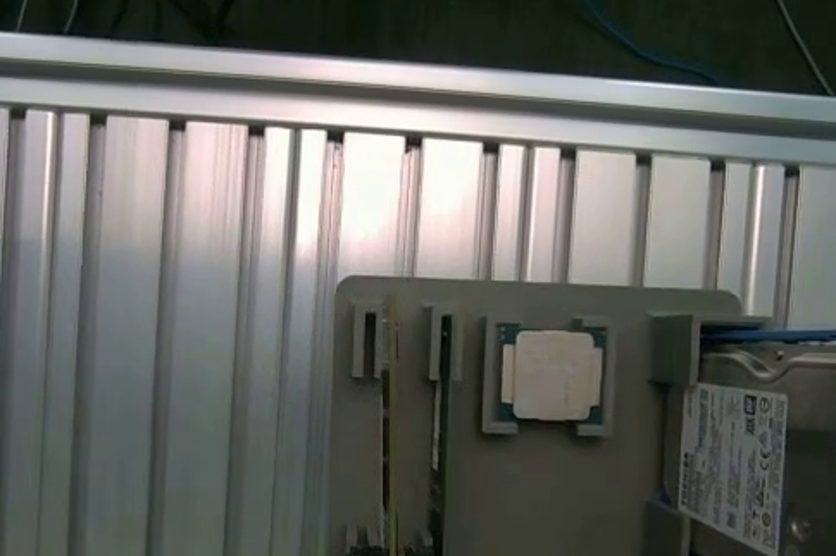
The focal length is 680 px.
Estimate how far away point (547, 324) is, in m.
0.337
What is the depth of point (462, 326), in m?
0.338
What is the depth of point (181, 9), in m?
1.181
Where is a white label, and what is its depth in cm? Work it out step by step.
Position in the image: (735, 427)
Edges: (727, 535), (736, 387)
Size in pixels = √((736 − 727)² + (535 − 387)²) = 148 px
Actual size ≈ 6.2 cm
Depth = focal length × actual size / size in pixels = 680 × 6.2 / 148 = 28.5 cm
